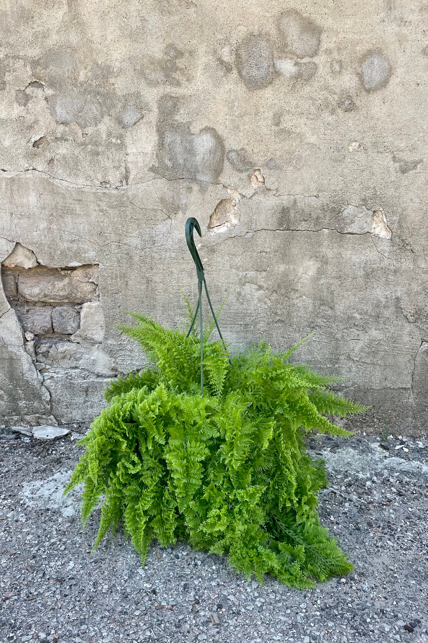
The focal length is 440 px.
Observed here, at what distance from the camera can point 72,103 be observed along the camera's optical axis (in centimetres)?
305

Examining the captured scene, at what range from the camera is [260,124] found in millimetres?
3014

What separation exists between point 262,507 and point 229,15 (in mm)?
2997

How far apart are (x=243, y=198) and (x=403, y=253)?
1.18 meters

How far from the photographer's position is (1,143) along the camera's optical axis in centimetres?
310

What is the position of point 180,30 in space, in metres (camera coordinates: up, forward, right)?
(1.93, 2.95, -0.22)

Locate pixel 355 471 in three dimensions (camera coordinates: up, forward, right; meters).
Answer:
(-0.97, 2.89, 0.92)

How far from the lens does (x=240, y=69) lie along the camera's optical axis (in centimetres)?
297

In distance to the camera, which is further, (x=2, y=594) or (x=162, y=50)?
(x=162, y=50)

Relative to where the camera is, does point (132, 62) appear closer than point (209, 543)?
No

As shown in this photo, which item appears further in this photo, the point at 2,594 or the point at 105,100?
the point at 105,100

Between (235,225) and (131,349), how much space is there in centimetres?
118

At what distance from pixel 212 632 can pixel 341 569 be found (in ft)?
2.02

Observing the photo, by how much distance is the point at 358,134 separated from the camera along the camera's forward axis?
300 cm

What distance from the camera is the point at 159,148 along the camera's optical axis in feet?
10.0

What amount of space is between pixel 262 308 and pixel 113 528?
5.70 ft

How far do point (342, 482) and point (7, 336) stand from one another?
2546 mm

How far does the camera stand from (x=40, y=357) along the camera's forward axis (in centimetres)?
336

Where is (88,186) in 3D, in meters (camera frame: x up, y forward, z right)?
(0.95, 3.12, -0.88)

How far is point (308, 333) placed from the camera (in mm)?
3227

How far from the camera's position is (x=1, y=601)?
186 cm
